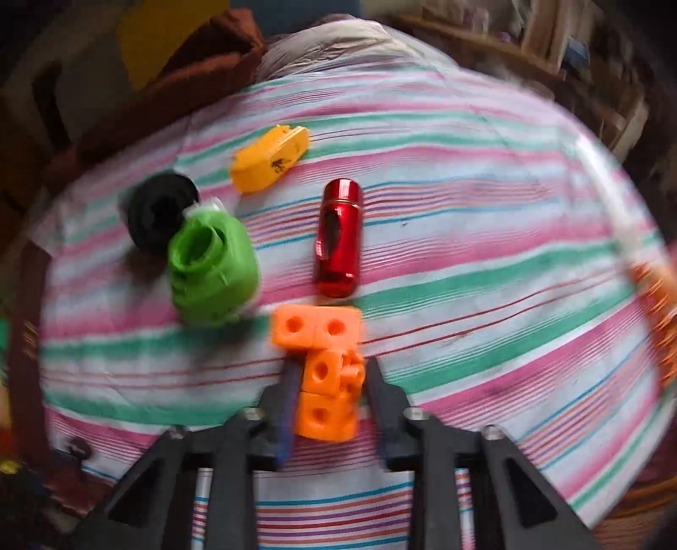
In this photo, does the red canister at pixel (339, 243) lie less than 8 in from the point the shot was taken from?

yes

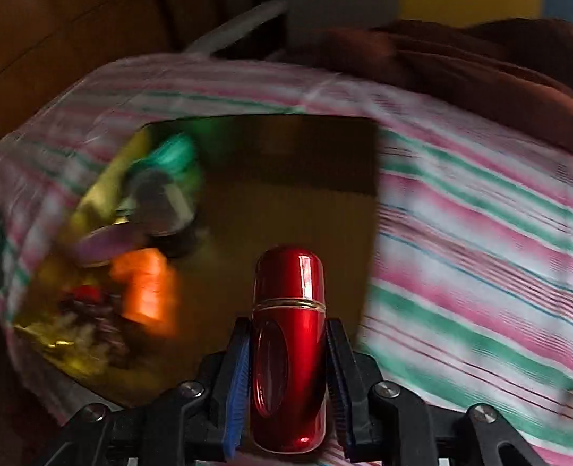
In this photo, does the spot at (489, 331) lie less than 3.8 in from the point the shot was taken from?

no

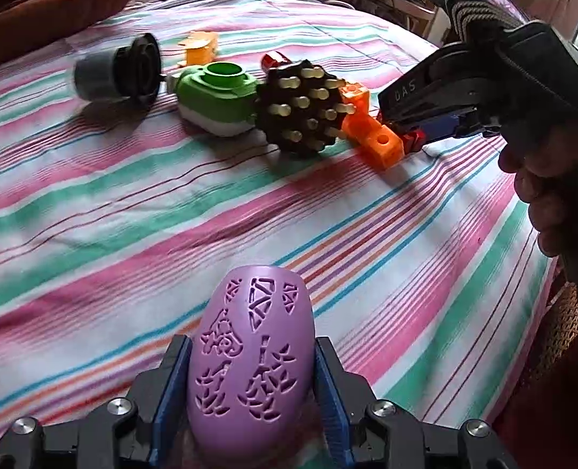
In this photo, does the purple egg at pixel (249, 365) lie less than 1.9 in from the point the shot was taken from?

no

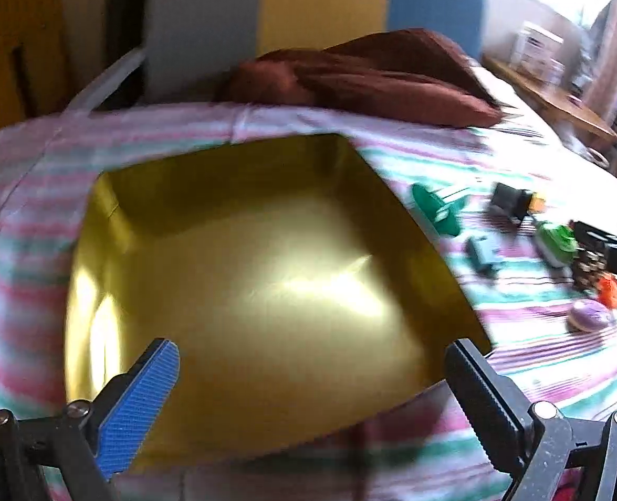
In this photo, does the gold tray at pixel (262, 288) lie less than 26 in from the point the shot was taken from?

yes

